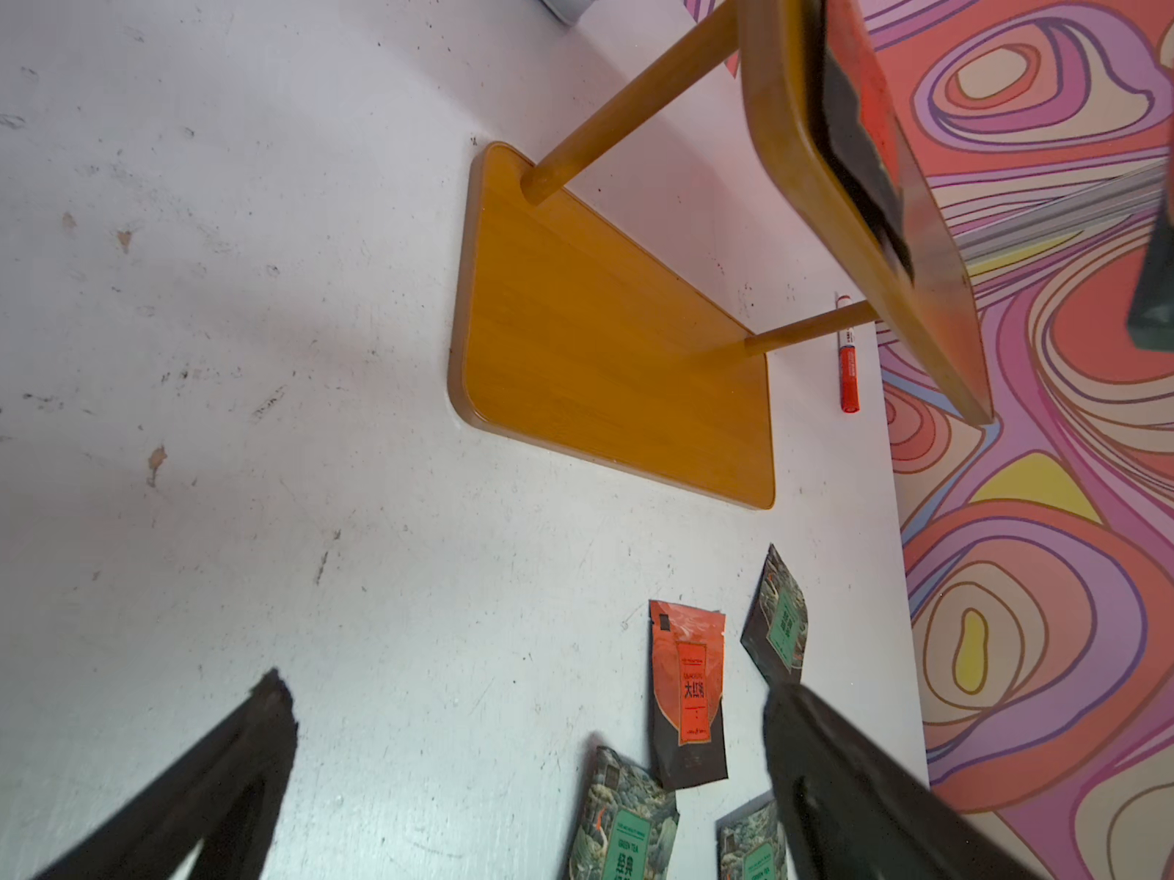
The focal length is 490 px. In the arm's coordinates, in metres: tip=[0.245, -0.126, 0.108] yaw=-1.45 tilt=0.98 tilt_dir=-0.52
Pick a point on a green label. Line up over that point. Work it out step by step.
Green label: pixel (763, 853)
Going straight down, the gripper lands at: (337, 652)
Offset right in the picture ≈ 0.277 m
Offset up in the picture ≈ -0.135 m
Picture right, in the arm's axes = (cos(yaw), sin(yaw)) = (cos(-1.45), sin(-1.45)) = (0.121, -0.993)
Picture up, in the arm's axes = (-sin(yaw), cos(yaw)) = (0.993, 0.121)
Move = offset right * picture right + offset up * picture up = 0.277 * (0.121, -0.993) + (-0.135) * (0.993, 0.121) = (-0.101, -0.291) m
Goal = tip + move = (0.245, -0.126) + (-0.101, -0.291) = (0.144, -0.417) m
Length of the move = sqrt((-0.101)^2 + (-0.291)^2) = 0.308 m
Already lined up (within 0.02 m)? 0.308 >= 0.02, so no
